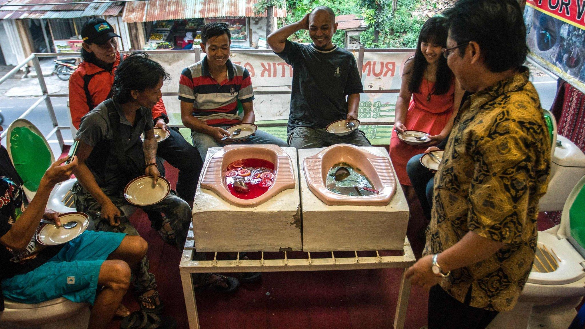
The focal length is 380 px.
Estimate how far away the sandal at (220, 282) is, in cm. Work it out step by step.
Opposite edges: (195, 280), (239, 285)
Real size across the line of sight ≈ 29.2 cm
Size in pixels = √((239 − 195)² + (285 − 280)²) = 44 px
Distance from the camera = focal length × real size ÷ size in pixels = 380 × 29.2 ÷ 44 = 252.2 cm
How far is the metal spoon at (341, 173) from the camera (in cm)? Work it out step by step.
Opposite edges: (334, 174), (350, 174)
Real size across the line of sight ≈ 9.6 cm
Size in pixels = 350 − 334 = 16 px
Distance from the camera = focal length × real size ÷ size in pixels = 380 × 9.6 ÷ 16 = 228.0 cm
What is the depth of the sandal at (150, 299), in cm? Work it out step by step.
Opposite edges: (148, 288), (157, 314)
Real size across the line of sight ≈ 16.5 cm
Size in pixels = √((157 − 148)² + (314 − 288)²) = 28 px
Distance from the camera = focal length × real size ÷ size in pixels = 380 × 16.5 ÷ 28 = 223.9 cm
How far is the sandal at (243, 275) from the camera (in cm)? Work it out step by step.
Opposite edges: (229, 274), (261, 274)
Real size across the line of sight ≈ 21.6 cm
Size in pixels = 261 − 229 = 32 px
Distance from the camera = focal length × real size ÷ size in pixels = 380 × 21.6 ÷ 32 = 256.5 cm
